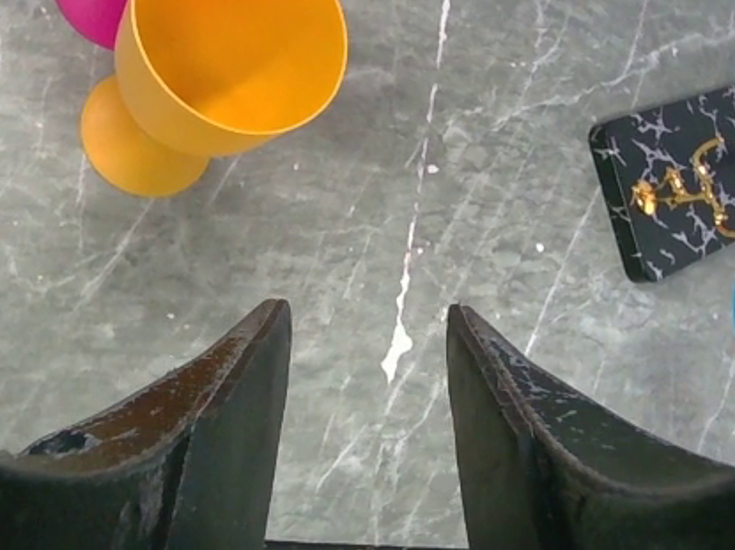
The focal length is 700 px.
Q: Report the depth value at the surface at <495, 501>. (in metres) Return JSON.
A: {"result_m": 0.098}
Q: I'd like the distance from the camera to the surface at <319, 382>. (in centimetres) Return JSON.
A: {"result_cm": 43.9}
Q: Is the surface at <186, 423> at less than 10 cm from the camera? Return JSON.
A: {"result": true}
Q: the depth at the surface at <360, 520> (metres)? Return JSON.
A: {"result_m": 0.448}
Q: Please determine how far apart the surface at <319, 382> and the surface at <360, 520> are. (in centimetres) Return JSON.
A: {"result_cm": 9.2}
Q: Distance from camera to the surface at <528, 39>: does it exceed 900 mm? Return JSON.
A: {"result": false}
